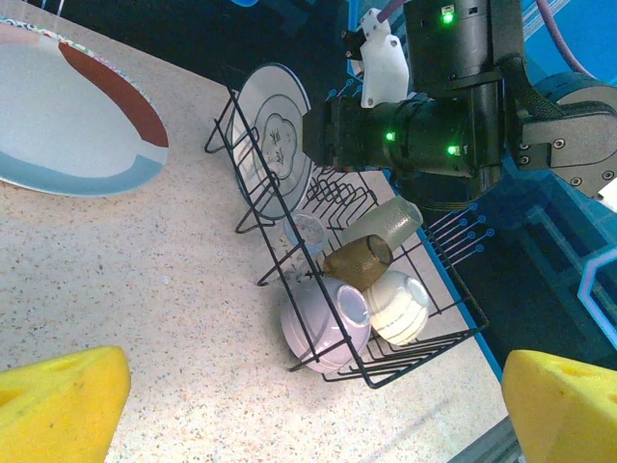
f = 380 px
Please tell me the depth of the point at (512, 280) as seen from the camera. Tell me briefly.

The estimated depth of the point at (512, 280) from the camera is 80.7 centimeters.

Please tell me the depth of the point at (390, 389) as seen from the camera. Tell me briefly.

The estimated depth of the point at (390, 389) from the camera is 52.7 centimeters.

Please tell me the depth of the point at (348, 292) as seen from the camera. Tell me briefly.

The estimated depth of the point at (348, 292) from the camera is 43.6 centimeters.

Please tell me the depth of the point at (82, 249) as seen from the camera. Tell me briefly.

The estimated depth of the point at (82, 249) from the camera is 35.6 centimeters.

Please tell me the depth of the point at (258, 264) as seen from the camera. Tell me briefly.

The estimated depth of the point at (258, 264) from the camera is 49.8 centimeters.

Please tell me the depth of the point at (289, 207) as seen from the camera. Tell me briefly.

The estimated depth of the point at (289, 207) from the camera is 45.8 centimeters.

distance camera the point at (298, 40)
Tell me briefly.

In camera coordinates, the point at (298, 40) has a depth of 69.1 centimeters.

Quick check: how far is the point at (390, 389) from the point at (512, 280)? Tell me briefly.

A string stretched from the point at (390, 389) to the point at (512, 280) would measure 44.5 centimeters.

